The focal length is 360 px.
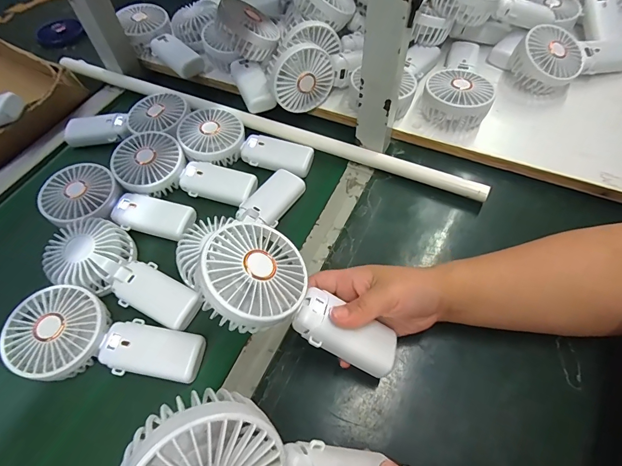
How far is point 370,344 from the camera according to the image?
0.31 meters

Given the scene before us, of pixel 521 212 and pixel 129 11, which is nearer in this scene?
pixel 521 212

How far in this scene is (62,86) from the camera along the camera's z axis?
0.54m

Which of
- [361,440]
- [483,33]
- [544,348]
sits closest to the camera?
[361,440]

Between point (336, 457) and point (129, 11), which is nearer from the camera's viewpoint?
point (336, 457)

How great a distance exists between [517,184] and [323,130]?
25.9cm

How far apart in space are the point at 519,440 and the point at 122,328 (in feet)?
1.24

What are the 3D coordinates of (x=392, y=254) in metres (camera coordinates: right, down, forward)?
(0.092, 0.024, 0.412)

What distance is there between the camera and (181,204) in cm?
45.2

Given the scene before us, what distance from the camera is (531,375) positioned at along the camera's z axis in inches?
13.47

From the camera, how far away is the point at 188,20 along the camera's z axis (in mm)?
580

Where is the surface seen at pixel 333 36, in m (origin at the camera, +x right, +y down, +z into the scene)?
(0.031, -0.267, 0.495)

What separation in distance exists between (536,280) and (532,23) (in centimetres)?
41.7

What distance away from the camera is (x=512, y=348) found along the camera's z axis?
1.173ft

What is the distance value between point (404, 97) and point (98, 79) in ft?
1.59

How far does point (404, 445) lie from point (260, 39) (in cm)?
48.9

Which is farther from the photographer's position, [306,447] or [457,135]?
[457,135]

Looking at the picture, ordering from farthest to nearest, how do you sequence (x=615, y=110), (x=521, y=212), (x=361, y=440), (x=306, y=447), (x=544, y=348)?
1. (x=615, y=110)
2. (x=521, y=212)
3. (x=544, y=348)
4. (x=361, y=440)
5. (x=306, y=447)

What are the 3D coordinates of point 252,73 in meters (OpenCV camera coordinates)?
(-0.084, -0.228, 0.519)

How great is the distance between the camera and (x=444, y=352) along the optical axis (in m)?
0.36

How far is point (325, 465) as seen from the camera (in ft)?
0.78

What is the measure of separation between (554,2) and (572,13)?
0.109 ft

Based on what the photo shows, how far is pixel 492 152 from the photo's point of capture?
459 mm
